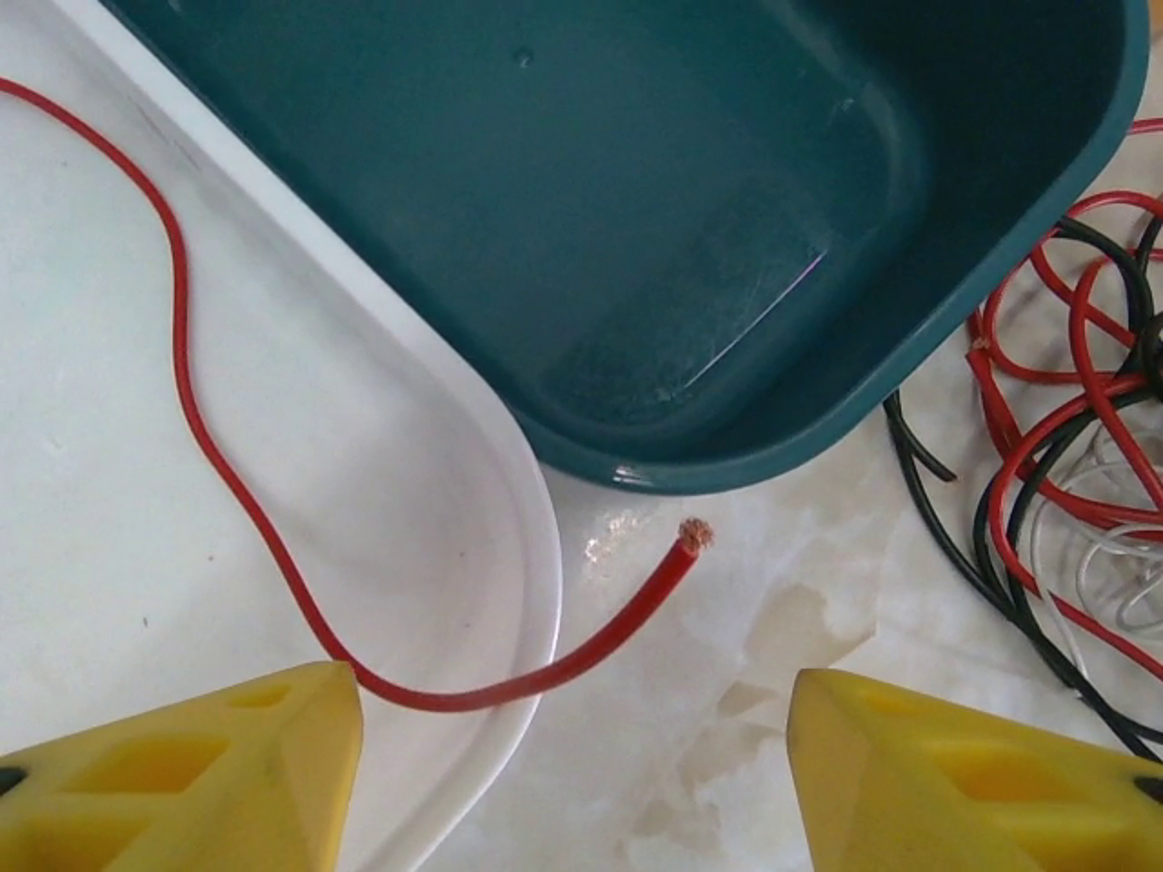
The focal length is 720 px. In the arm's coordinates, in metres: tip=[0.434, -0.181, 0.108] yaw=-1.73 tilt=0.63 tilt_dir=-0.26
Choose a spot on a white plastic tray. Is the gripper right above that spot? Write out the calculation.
White plastic tray: at (518, 545)
Going straight down, the gripper lands at: (566, 681)
Offset right in the image ≈ -0.007 m
Offset up in the image ≈ 0.021 m
Image right, in the arm's axes = (cos(yaw), sin(yaw)) = (cos(-1.73), sin(-1.73)) = (-0.159, -0.987)
Image up, in the arm's axes = (-sin(yaw), cos(yaw)) = (0.987, -0.159)
Move = offset right × image right + offset up × image up = -0.007 × (-0.159, -0.987) + 0.021 × (0.987, -0.159) = (0.022, 0.004) m
Target = tip + move = (0.434, -0.181) + (0.022, 0.004) = (0.456, -0.177) m
Length of the move = √(0.022² + 0.004²) = 0.022 m
Lined up (within 0.02 m)? 0.022 ≥ 0.02, so no
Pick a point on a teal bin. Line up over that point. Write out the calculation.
Teal bin: at (600, 200)
Going straight down, the gripper lands at: (566, 681)
Offset right in the image ≈ 0.013 m
Offset up in the image ≈ 0.115 m
Image right, in the arm's axes = (cos(yaw), sin(yaw)) = (cos(-1.73), sin(-1.73)) = (-0.159, -0.987)
Image up, in the arm's axes = (-sin(yaw), cos(yaw)) = (0.987, -0.159)
Move = offset right × image right + offset up × image up = 0.013 × (-0.159, -0.987) + 0.115 × (0.987, -0.159) = (0.111, -0.031) m
Target = tip + move = (0.434, -0.181) + (0.111, -0.031) = (0.545, -0.212) m
Length of the move = √(0.111² + (-0.031)²) = 0.115 m
Lined up to begin with (within 0.02 m)? 0.115 ≥ 0.02, so no
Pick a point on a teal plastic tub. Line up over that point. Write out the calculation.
Teal plastic tub: at (636, 218)
Going straight down, the gripper lands at: (566, 681)
Offset right in the image ≈ 0.023 m
Offset up in the image ≈ 0.111 m
Image right, in the arm's axes = (cos(yaw), sin(yaw)) = (cos(-1.73), sin(-1.73)) = (-0.159, -0.987)
Image up, in the arm's axes = (-sin(yaw), cos(yaw)) = (0.987, -0.159)
Move = offset right × image right + offset up × image up = 0.023 × (-0.159, -0.987) + 0.111 × (0.987, -0.159) = (0.106, -0.040) m
Target = tip + move = (0.434, -0.181) + (0.106, -0.040) = (0.540, -0.221) m
Length of the move = √(0.106² + (-0.040)²) = 0.113 m
Lined up to begin with (within 0.02 m)? 0.113 ≥ 0.02, so no
